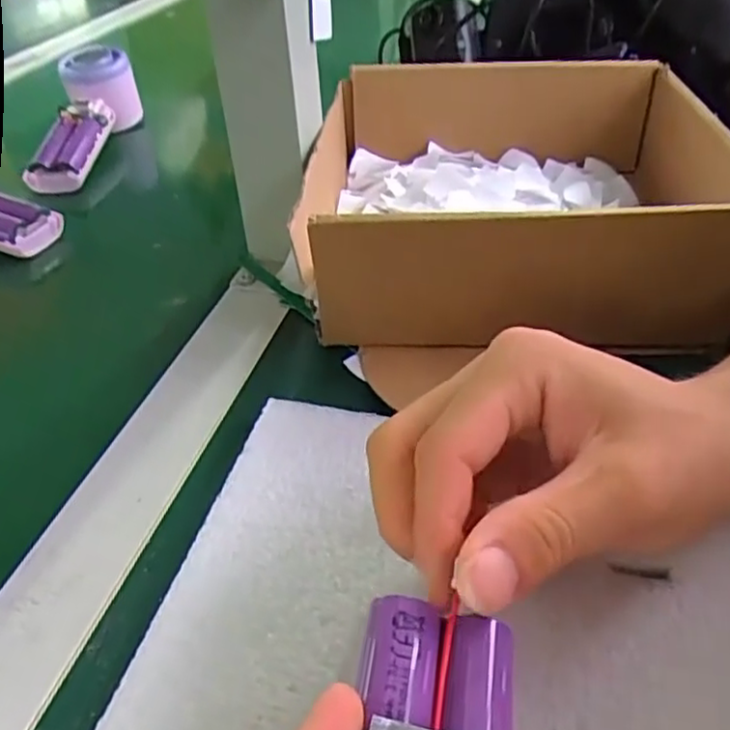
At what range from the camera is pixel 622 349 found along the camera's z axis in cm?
32.6

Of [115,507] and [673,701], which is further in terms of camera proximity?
[115,507]

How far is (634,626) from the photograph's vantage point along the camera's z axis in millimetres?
213

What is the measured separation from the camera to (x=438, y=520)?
179 mm

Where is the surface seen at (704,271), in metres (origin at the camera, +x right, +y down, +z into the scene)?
(0.145, -0.040, 0.297)

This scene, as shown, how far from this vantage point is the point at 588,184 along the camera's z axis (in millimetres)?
417

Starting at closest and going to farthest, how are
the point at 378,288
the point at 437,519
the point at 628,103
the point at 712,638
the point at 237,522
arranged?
the point at 437,519 → the point at 712,638 → the point at 237,522 → the point at 378,288 → the point at 628,103

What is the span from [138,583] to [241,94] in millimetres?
237

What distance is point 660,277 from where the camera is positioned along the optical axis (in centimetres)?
29.9

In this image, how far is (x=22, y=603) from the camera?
0.24 metres

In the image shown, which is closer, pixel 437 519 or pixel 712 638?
pixel 437 519

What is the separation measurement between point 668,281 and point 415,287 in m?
0.11

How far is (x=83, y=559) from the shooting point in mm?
252

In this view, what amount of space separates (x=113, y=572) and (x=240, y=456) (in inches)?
2.42

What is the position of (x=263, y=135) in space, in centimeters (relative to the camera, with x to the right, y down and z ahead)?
(-5.3, -11.8, 35.7)

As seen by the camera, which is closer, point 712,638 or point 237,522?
point 712,638

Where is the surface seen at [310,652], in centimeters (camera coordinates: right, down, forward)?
(-1.7, 8.8, 21.1)

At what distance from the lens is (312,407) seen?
0.950 feet

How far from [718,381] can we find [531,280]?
10.0 centimetres

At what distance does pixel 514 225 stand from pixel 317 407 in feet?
0.36

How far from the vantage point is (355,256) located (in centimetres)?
29.7

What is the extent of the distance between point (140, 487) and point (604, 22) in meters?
0.46

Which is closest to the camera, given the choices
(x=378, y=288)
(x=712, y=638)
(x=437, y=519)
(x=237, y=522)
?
(x=437, y=519)
